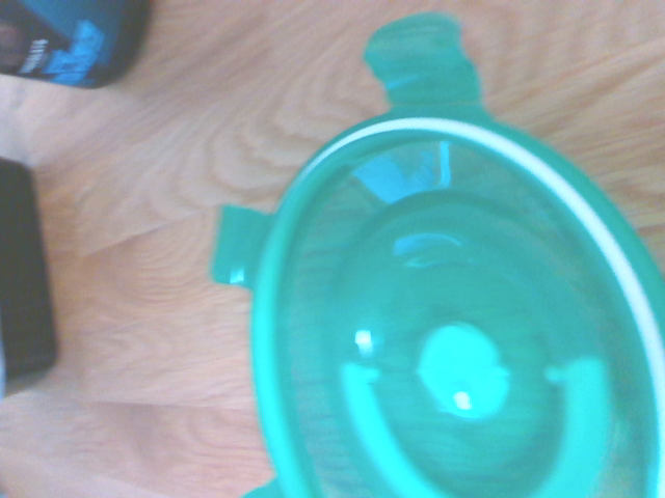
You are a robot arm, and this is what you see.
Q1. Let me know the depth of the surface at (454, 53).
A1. approx. 20.5 cm

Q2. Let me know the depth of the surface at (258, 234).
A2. approx. 28.5 cm

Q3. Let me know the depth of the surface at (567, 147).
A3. approx. 17.9 cm

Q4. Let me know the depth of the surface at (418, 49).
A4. approx. 21.5 cm

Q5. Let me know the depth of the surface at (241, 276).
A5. approx. 29.6 cm

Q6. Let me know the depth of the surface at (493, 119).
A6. approx. 19.5 cm

